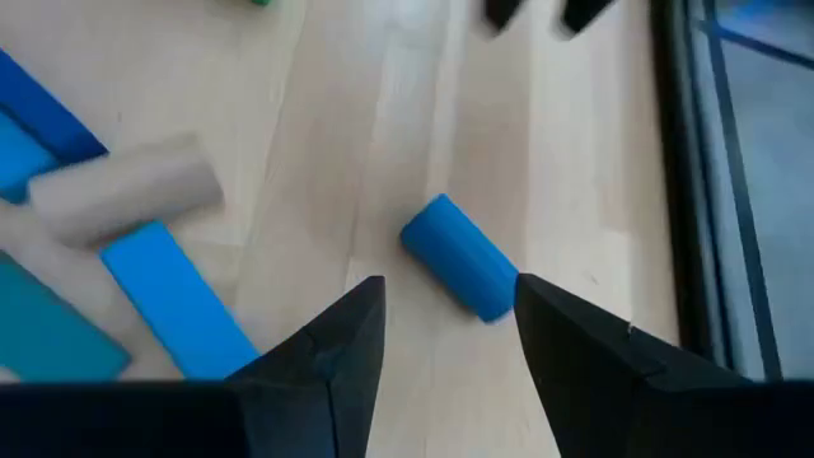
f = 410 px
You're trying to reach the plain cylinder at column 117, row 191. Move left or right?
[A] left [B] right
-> A
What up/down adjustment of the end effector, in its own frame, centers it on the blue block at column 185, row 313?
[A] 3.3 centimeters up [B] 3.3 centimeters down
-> B
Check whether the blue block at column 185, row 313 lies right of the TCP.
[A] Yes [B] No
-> B
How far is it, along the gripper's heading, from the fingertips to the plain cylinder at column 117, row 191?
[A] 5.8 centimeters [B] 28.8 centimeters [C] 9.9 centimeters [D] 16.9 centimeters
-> A
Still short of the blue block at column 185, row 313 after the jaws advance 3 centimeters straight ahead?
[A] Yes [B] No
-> A
